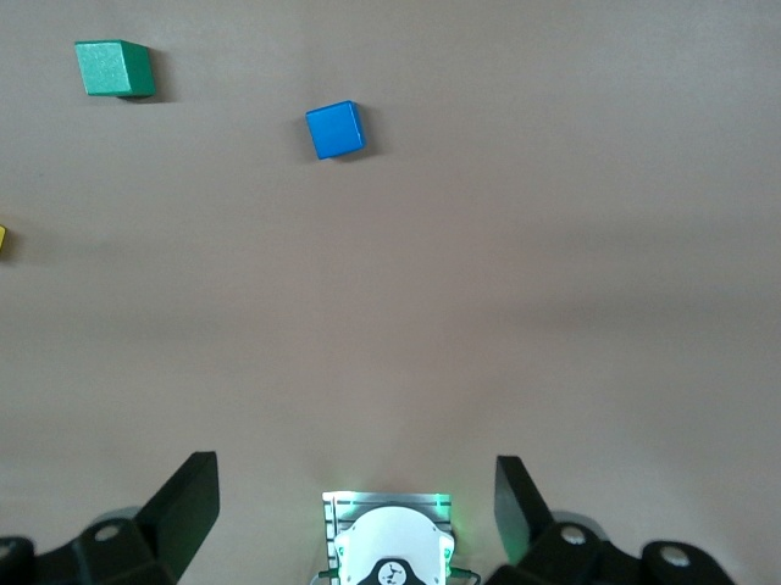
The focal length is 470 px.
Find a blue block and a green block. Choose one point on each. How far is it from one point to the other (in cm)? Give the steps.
Blue block: at (334, 124), depth ≈ 48.8 cm
Green block: at (115, 67), depth ≈ 46.8 cm
Gap across the image ≈ 22.4 cm
Depth gap = 48.8 − 46.8 = 2.0 cm
Total distance = √(gap across the image² + depth gap²) = √(22.4² + 2.0²) = 22.5 cm
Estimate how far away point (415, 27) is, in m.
0.496
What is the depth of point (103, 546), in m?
0.100
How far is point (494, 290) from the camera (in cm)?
59.7
